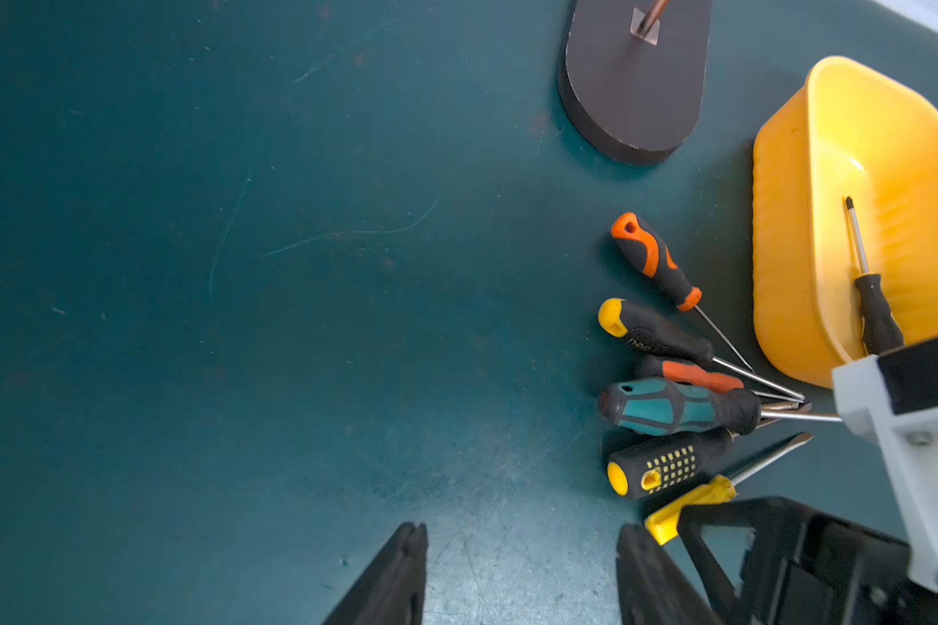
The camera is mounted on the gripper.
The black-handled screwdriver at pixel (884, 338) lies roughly 367 mm from the fingertips.
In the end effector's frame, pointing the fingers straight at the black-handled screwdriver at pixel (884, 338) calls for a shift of 293 mm to the right and 55 mm down.
